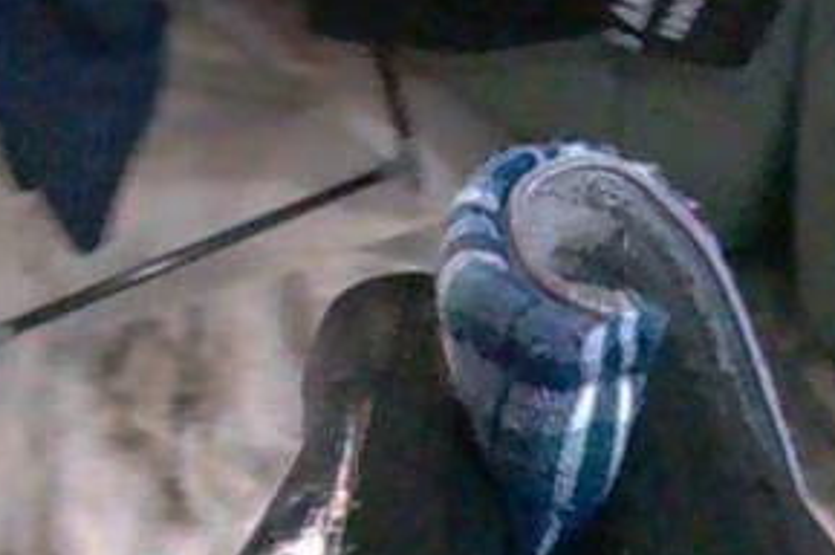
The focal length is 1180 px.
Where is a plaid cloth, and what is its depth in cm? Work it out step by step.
Location: (547, 365)
Opposite edges: (445, 349), (642, 384)
Apparent span = sqrt((642 - 445)^2 + (384 - 349)^2) = 200 px
True span: about 1.2 cm
Distance = focal length * true span / apparent span = 1180 * 1.2 / 200 = 7.1 cm
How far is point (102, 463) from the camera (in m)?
1.077
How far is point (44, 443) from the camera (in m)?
1.101
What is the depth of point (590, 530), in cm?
6.6
